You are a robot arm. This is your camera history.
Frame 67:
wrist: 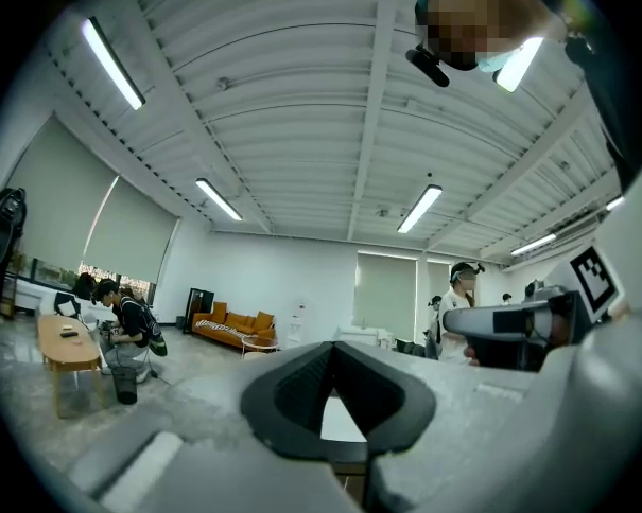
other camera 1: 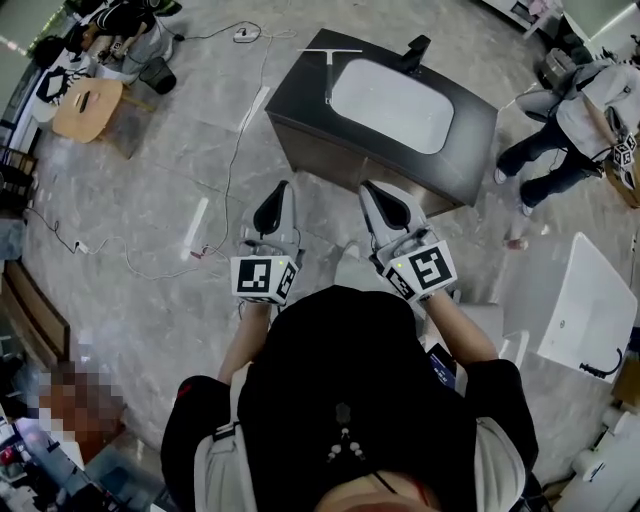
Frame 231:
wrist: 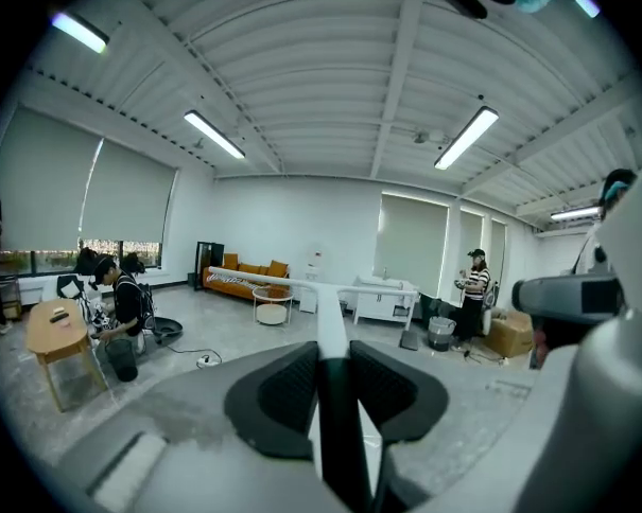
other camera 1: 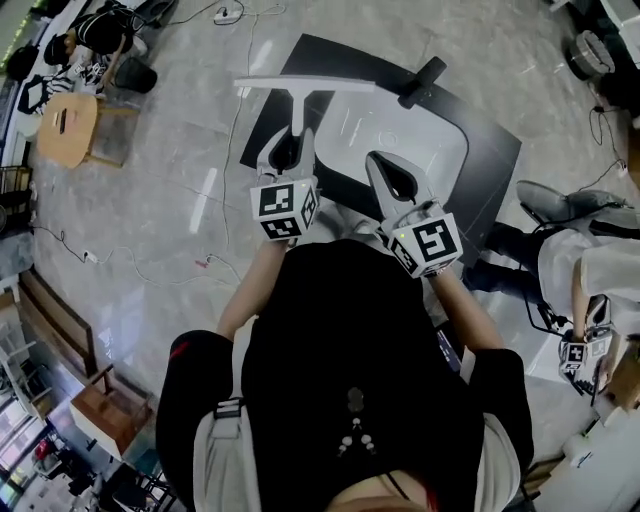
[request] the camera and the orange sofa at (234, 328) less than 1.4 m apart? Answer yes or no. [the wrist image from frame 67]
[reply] no
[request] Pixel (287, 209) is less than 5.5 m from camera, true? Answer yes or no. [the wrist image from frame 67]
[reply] yes
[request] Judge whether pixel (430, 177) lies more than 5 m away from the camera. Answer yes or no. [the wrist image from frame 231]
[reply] no
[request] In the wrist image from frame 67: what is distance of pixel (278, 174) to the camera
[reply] In camera coordinates, pixel (278, 174) has a depth of 2.05 m.
